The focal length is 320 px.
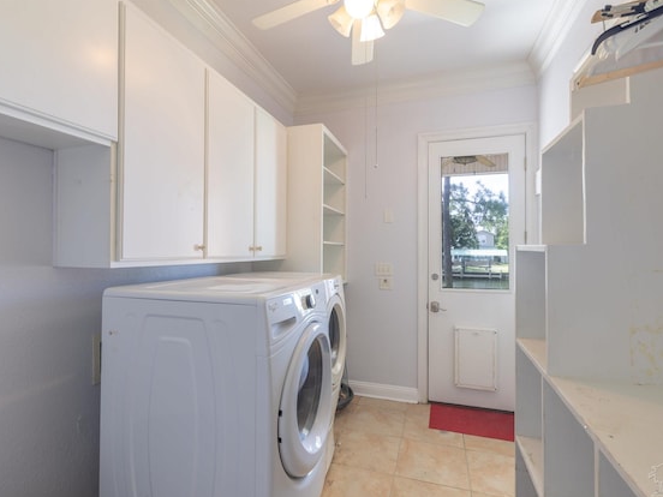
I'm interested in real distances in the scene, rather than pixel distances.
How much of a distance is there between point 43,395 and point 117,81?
1.12m

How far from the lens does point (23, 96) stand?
2.62 feet

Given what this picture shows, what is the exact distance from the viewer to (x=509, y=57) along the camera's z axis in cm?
224

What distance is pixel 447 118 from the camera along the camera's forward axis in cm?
255

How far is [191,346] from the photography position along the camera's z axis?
41.8 inches

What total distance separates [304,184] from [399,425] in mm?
1848

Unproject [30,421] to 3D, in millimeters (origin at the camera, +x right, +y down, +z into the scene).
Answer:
(-1043, 601, 1098)

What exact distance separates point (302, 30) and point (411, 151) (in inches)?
47.7

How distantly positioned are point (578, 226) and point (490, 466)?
1.56 m

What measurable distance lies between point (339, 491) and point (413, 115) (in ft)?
8.67

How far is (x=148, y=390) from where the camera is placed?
1107 mm

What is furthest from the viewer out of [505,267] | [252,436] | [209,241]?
[505,267]

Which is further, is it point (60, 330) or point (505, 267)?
point (505, 267)

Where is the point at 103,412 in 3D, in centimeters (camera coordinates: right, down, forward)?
(-83, 60, 116)

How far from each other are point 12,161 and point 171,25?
107 centimetres

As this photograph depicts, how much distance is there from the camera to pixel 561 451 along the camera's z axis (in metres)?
0.83

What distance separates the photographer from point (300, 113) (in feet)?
9.58

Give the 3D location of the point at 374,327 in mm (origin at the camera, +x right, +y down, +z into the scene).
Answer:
(364, 672, 2705)

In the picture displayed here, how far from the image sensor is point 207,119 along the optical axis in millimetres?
1441

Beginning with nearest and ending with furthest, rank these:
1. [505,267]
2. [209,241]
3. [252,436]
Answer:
1. [252,436]
2. [209,241]
3. [505,267]

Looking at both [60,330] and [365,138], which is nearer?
[60,330]

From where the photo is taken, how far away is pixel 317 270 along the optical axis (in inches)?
85.7

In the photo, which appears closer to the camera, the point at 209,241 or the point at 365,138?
the point at 209,241
